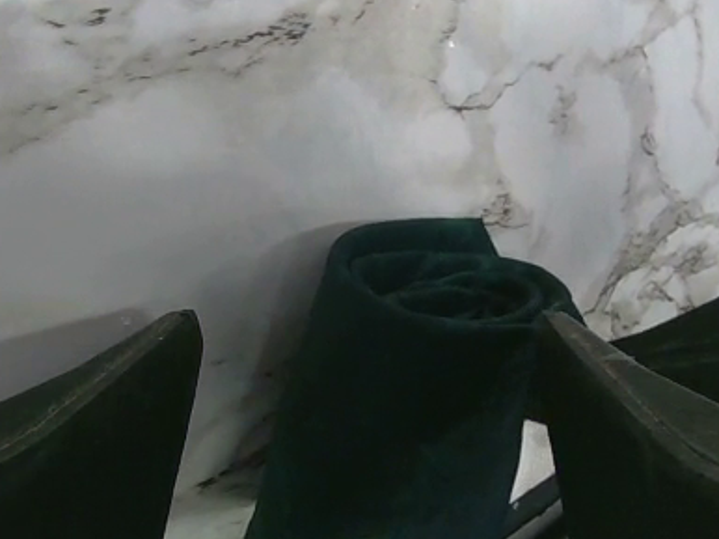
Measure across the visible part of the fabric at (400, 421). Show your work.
Physical span ≈ 6.1 cm
Edge pixels: (289, 383), (516, 462)
Apparent span = √((516 − 289)² + (462 − 383)²) = 240 px
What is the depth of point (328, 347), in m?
0.169
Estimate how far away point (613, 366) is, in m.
0.110
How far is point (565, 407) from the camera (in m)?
0.128
